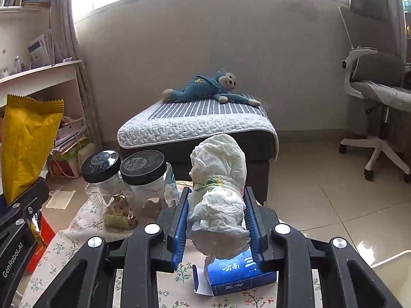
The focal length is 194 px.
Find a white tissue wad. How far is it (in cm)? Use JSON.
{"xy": [218, 189], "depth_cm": 9.6}
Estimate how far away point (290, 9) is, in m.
0.916
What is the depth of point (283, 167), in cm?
103.2
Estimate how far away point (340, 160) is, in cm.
102.1
